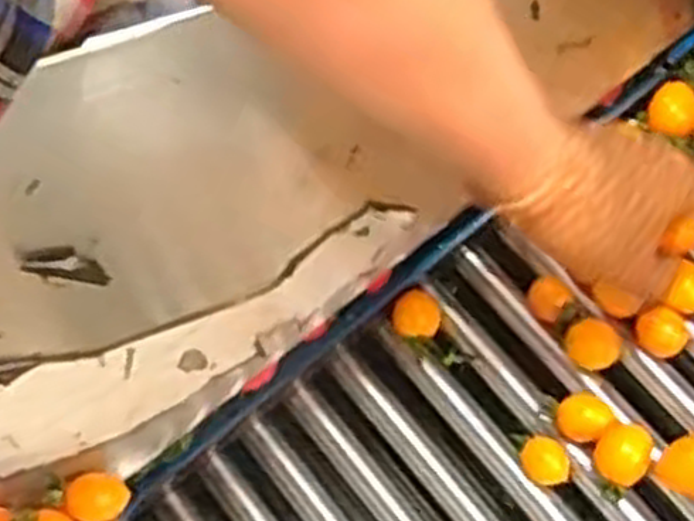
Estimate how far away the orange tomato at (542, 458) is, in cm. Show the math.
Edges: (519, 461), (571, 461)
Actual span ≈ 2.8 cm
Span in the image = 571 - 519 = 52 px
Focal length ≈ 1060 px
Distance from the camera = focal length · actual span / span in the image = 1060 · 2.8 / 52 = 57.1 cm
